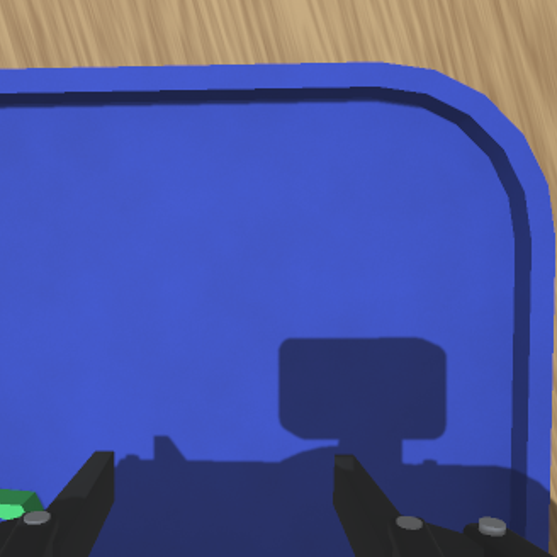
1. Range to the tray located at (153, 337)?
8.1 inches.
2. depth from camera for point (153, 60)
8.2 inches.
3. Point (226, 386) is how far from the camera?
8.2 inches.
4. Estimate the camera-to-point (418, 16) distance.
8.5 inches.
